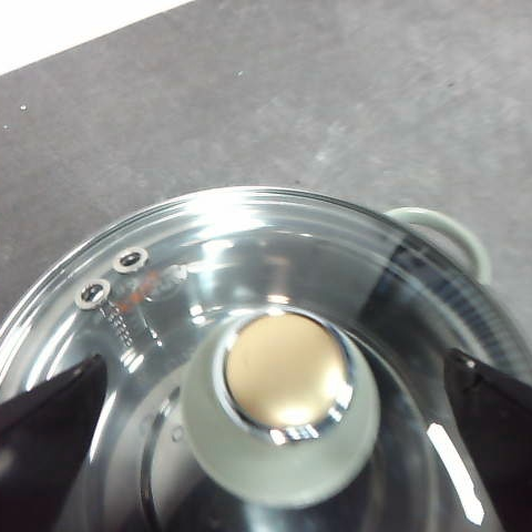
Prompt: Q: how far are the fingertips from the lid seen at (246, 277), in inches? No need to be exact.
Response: About 6 in

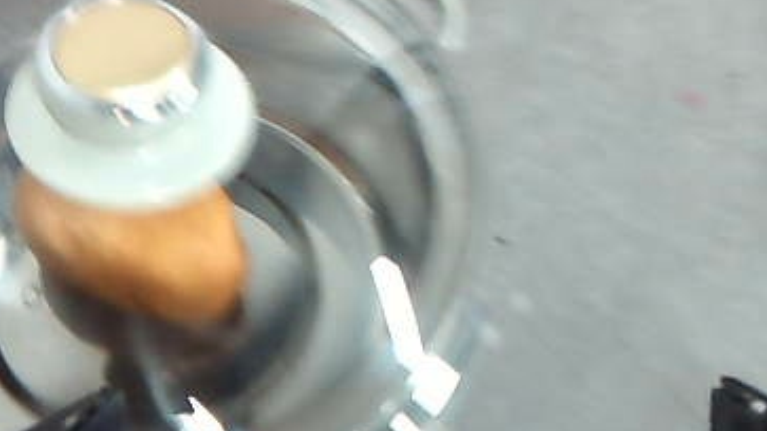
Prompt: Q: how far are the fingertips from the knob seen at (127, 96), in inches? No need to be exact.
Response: About 7 in

